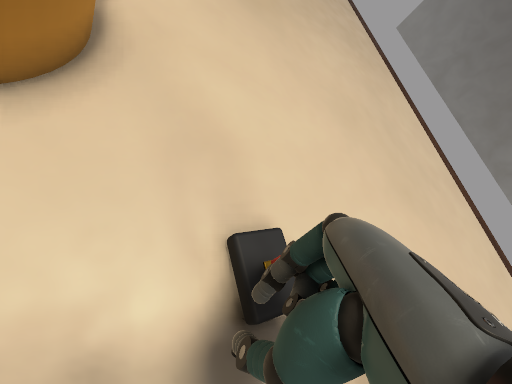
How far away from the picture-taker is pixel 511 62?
420.1 cm

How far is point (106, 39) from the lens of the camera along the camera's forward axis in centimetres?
28.6

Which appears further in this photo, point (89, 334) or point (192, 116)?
point (192, 116)

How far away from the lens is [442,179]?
61.7 centimetres

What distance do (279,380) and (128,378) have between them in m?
0.12

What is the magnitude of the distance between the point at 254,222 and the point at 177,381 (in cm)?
15.0

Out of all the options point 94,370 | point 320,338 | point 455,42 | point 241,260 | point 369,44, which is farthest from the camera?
point 455,42

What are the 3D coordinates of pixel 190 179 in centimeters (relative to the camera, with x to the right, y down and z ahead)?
(-6.6, -1.3, 26.3)

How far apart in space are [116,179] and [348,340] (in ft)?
0.70

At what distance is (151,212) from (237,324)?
0.12m

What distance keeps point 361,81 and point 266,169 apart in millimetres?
452

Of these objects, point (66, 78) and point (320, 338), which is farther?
point (66, 78)

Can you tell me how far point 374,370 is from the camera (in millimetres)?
71

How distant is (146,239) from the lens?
216 millimetres

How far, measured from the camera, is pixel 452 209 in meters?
0.57

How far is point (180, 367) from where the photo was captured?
0.621ft

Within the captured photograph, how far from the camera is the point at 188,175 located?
26.4 centimetres

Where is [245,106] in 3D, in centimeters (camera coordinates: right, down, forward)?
(-1.4, -11.8, 35.8)

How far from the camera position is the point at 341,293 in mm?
93

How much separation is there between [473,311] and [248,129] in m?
0.30

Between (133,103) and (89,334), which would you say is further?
(133,103)

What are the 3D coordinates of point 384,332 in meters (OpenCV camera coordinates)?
(0.036, 0.039, 0.073)

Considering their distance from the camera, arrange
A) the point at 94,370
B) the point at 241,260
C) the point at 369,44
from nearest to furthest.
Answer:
the point at 94,370
the point at 241,260
the point at 369,44
